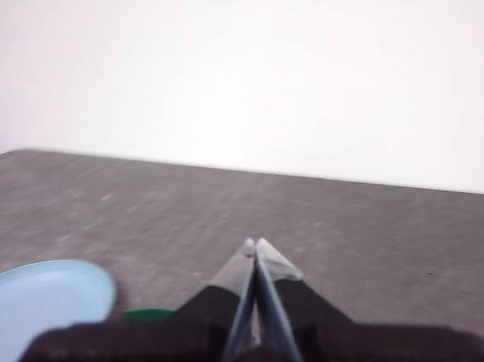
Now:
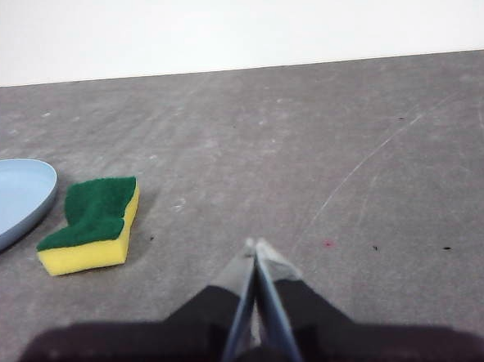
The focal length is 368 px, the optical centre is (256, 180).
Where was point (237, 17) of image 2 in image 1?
[288, 131]
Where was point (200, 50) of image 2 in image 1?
[250, 152]
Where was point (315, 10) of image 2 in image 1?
[361, 137]
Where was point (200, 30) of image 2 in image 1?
[253, 137]
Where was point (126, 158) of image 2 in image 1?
[173, 271]
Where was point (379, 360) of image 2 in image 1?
on the gripper
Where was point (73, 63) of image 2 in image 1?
[135, 145]
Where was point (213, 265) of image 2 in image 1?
out of view
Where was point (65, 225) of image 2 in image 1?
hidden
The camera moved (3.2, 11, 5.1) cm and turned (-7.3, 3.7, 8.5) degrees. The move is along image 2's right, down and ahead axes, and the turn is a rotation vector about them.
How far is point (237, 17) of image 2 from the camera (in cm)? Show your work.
In image 1: (288, 131)
Lens distortion: small
Corrected for the turn = (288, 131) rotated by (7.3, -3.7, -8.5) degrees = (253, 80)
Parallax in y = 80 - 17 = 63 px
Pixels from centre = 80 - 180 = -100 px
Depth = (focal length * move down - pixels from centre * move ahead) / parallax = (368 * 11 - (-100) * 5.1) / 63 = (4048 - (-510)) / 63 = 4558 / 63 = 72.3 cm
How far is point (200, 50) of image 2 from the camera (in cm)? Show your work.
In image 1: (250, 152)
Lens distortion: small
Corrected for the turn = (250, 152) rotated by (7.3, -3.7, -8.5) degrees = (218, 107)
Parallax in y = 107 - 50 = 57 px
Pixels from centre = 107 - 180 = -73 px
Depth = (focal length * move down - pixels from centre * move ahead) / parallax = (368 * 11 - (-73) * 5.1) / 57 = (4048 - (-372.3)) / 57 = 4420.3 / 57 = 77.5 cm
